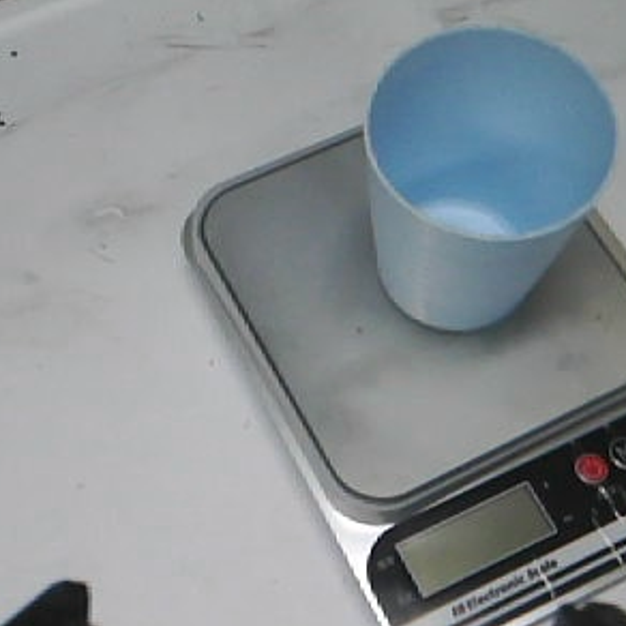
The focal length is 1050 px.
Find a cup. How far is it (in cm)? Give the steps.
Location: (487, 121)
Edges: (386, 292), (551, 44)
Size in pixels = sqrt((551 - 386)^2 + (292 - 44)^2) = 298 px
Real size: about 9.6 cm
Depth = focal length * real size / size in pixels = 1050 * 9.6 / 298 = 33.8 cm
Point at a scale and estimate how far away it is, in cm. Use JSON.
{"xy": [507, 468], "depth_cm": 37.8}
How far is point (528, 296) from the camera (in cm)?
38.7
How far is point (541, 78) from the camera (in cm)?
33.0
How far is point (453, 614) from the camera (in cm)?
35.8
